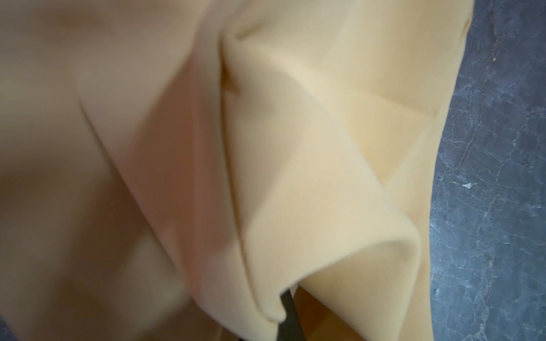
Determine whether pixel [437, 293] is positioned at a distance of less than 0.06 m from the camera. Answer yes or no. no
What's the z-distance of pixel [478, 273] from the camera? Round it. Tell me briefly. The camera depth at pixel [478, 273] is 0.16 m.
Give me the depth of pixel [498, 125]. Round it. Tell me briefly. The camera depth at pixel [498, 125] is 0.18 m.
Judging by depth only, is pixel [511, 140] nearer to the viewer than pixel [495, 11]? Answer yes or no. yes
Guess how far pixel [450, 329] is from the lens. Round it. Tell me briefly. The distance from the camera to pixel [450, 329] is 0.15 m.
Let me know the depth of pixel [449, 265]. Round it. Tell me briefly. The image puts pixel [449, 265] at a depth of 0.16 m.
how far is it pixel [450, 329] to pixel [478, 273]
Round it. Use a full sentence. In the real scene, pixel [450, 329] and pixel [478, 273] are separated by 0.05 m, point to point.
